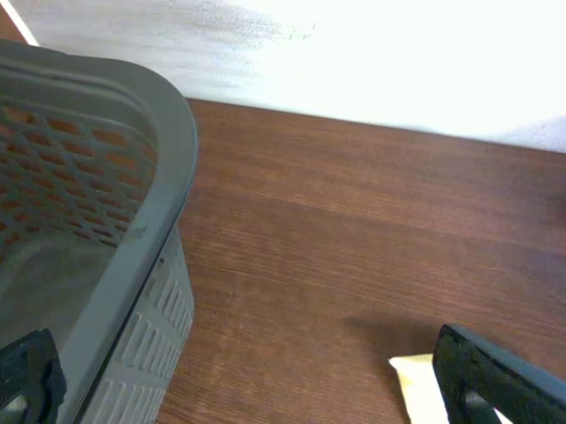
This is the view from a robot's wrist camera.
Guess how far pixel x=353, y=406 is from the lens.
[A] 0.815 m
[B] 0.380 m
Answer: [B]
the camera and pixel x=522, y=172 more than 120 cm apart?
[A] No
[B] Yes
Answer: [A]
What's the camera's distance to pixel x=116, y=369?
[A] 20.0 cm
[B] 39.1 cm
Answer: [A]
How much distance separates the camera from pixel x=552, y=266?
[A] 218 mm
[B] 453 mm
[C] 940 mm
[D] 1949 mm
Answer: [B]
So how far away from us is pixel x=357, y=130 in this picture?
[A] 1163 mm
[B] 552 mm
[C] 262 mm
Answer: [B]
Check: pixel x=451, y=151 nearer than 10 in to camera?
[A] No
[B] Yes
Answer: [A]
